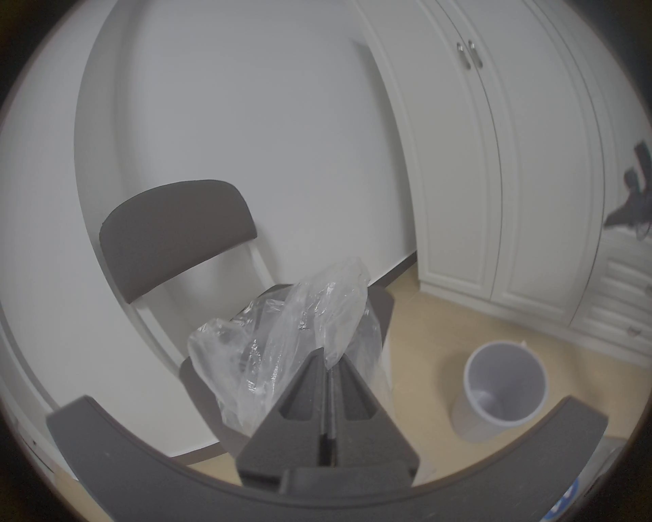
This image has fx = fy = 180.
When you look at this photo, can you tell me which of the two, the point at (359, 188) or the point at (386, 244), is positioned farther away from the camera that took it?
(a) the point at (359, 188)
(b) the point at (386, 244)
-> (b) the point at (386, 244)
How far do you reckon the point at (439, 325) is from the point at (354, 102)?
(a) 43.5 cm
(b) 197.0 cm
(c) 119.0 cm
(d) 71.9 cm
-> (c) 119.0 cm
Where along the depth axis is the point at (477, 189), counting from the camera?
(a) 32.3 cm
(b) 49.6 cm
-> (b) 49.6 cm
